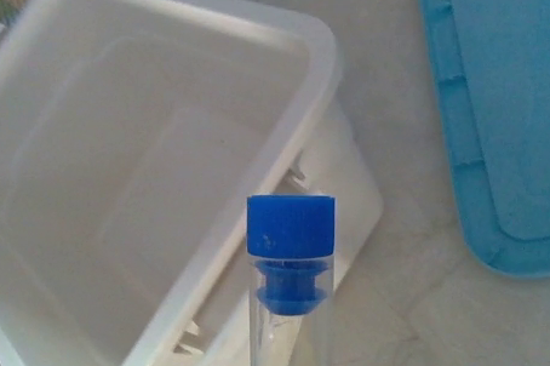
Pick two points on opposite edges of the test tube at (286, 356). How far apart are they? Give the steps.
True size ~ 1.3 cm
Edge pixels: (251, 356), (330, 356)
Size in the image = 330 - 251 = 79 px
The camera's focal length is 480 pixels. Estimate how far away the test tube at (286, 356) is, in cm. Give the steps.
Depth = focal length * true size / size in the image = 480 * 1.3 / 79 = 7.9 cm
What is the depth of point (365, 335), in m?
0.340
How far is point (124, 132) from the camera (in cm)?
48.8
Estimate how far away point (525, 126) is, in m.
0.330
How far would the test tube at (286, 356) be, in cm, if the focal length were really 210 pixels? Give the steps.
Depth = focal length * true size / size in the image = 210 * 1.3 / 79 = 3.5 cm
